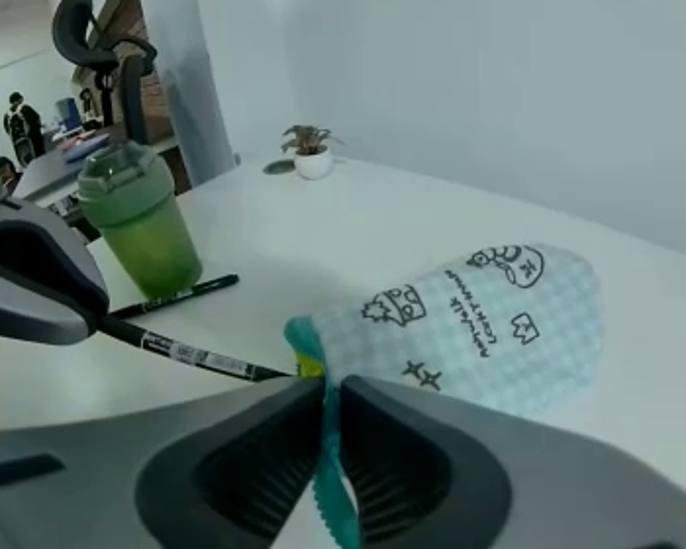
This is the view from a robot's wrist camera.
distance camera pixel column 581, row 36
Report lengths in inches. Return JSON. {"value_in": 9}
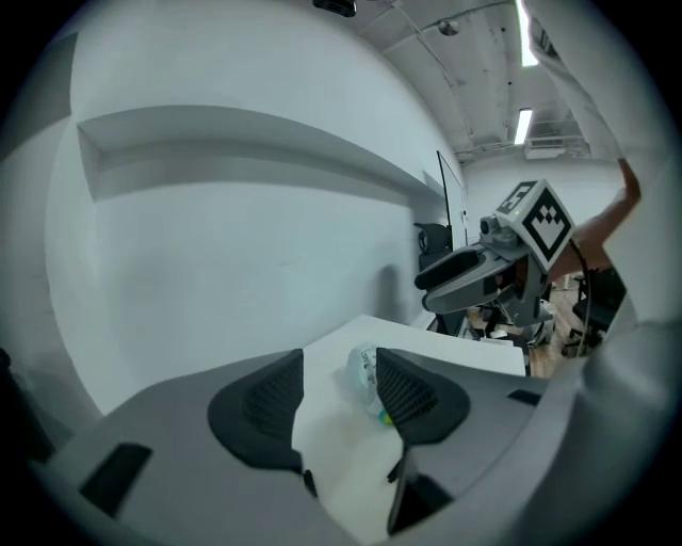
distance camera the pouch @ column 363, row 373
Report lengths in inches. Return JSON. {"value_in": 12}
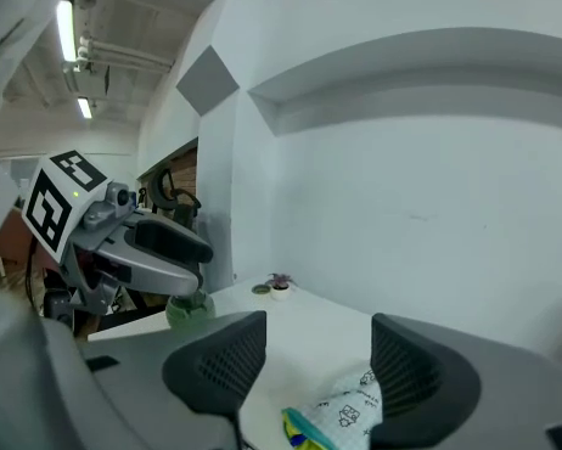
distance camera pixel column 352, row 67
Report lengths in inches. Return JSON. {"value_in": 16}
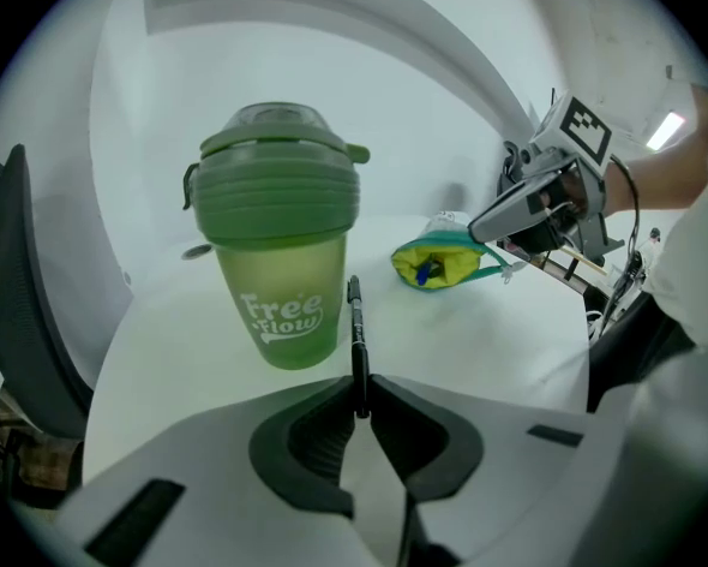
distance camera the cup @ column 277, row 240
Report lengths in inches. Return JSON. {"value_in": 3}
